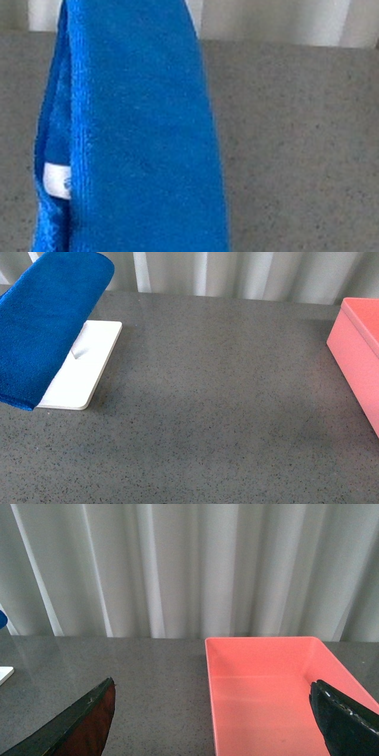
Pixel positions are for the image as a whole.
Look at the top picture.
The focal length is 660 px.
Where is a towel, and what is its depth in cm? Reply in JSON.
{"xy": [132, 190], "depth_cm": 31.3}
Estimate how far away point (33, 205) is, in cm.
48.4
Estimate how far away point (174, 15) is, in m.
0.46
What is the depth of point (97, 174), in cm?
30.8
